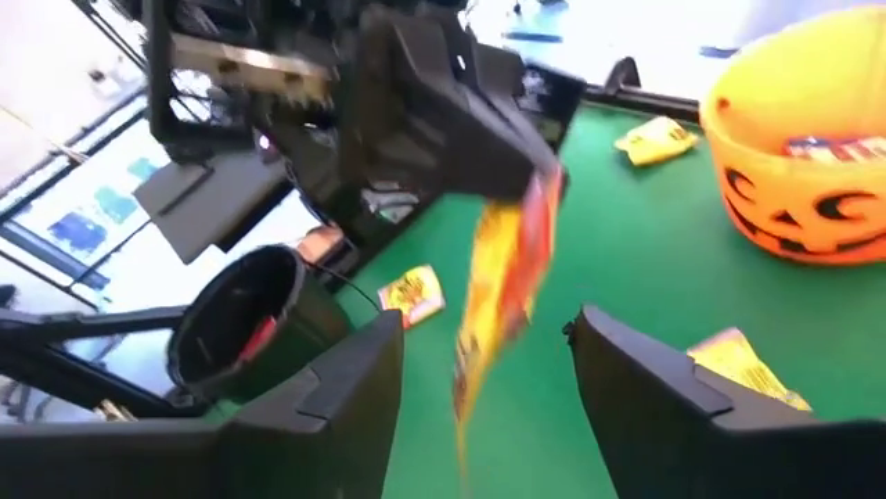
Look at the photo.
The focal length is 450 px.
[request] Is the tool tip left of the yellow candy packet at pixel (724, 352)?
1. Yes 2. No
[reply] 1. Yes
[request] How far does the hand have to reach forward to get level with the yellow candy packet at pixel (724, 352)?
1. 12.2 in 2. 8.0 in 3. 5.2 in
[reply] 2. 8.0 in
